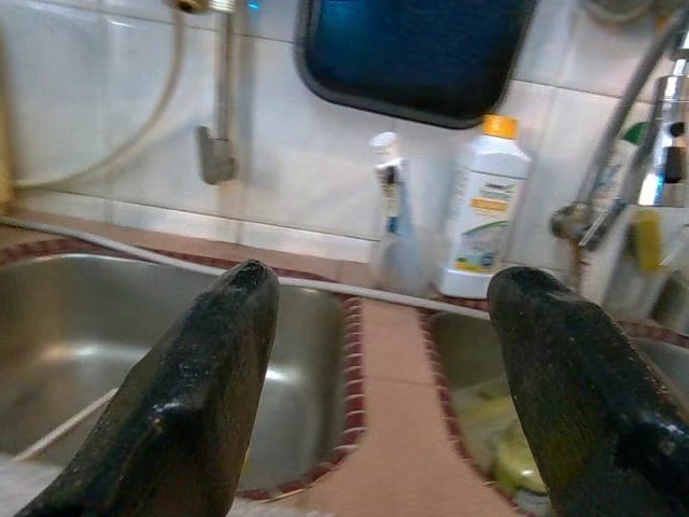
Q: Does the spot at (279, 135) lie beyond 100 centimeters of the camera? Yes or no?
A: no
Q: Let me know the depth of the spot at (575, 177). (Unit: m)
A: 0.582
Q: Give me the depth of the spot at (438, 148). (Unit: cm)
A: 57.9
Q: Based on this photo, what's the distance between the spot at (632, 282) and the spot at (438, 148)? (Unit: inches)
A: 11.9
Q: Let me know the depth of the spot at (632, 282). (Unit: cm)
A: 54.6
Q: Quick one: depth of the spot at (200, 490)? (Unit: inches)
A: 2.4
